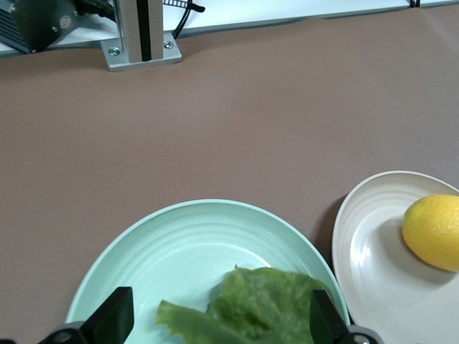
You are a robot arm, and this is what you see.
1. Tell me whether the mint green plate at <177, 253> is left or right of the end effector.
left
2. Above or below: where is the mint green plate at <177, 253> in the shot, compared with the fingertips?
above
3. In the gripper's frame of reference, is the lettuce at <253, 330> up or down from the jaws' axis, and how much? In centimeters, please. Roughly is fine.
down: 5 cm
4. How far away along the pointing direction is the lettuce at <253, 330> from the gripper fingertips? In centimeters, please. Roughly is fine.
roughly 5 cm
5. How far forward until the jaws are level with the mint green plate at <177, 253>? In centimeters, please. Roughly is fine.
roughly 8 cm
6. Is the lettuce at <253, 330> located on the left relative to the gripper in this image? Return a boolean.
false
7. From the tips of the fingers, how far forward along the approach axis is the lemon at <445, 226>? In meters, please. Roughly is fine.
roughly 0.08 m
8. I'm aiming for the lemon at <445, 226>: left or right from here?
right
